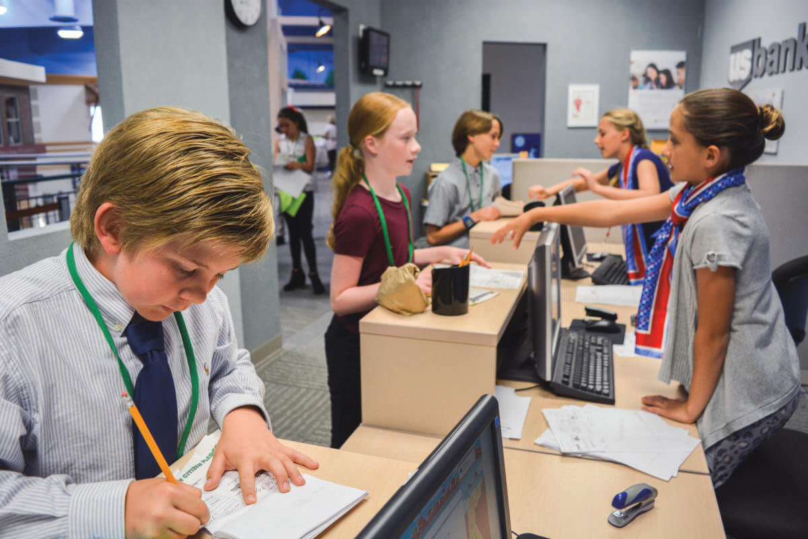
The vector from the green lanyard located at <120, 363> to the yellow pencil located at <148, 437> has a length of 12 cm.
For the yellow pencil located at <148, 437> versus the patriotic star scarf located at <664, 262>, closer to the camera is the yellow pencil.
